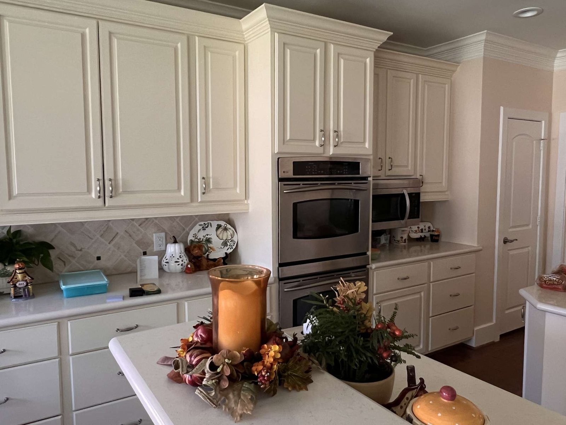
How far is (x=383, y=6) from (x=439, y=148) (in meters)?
1.28

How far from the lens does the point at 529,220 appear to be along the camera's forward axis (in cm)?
408

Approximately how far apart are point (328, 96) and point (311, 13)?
0.74 m

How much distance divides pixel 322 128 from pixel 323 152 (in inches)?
5.8

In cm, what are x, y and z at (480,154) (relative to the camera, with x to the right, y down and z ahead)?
(164, -48, 361)

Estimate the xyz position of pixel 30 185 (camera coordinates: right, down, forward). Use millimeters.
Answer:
(-1210, -128, 2090)

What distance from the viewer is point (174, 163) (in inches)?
97.0

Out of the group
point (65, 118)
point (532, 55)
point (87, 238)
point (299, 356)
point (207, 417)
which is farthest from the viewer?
point (532, 55)

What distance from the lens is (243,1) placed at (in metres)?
2.73

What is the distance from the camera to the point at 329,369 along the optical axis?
1069 mm

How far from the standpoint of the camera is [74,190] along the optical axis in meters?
2.19

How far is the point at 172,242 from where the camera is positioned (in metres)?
2.84

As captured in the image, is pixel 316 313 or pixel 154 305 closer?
pixel 316 313

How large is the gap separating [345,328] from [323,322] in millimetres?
53

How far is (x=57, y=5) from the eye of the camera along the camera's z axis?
2088 mm

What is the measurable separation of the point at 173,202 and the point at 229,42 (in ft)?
3.33

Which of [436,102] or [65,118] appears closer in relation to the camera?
[65,118]

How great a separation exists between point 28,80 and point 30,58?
104 mm

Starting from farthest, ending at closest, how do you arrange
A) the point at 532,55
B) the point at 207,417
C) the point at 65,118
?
the point at 532,55 → the point at 65,118 → the point at 207,417

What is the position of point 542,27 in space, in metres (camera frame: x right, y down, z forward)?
(1.99, -1.42, 3.33)

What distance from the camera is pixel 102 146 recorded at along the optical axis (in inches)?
88.7

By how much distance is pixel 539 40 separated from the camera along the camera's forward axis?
12.0 ft

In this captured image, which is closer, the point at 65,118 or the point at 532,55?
the point at 65,118
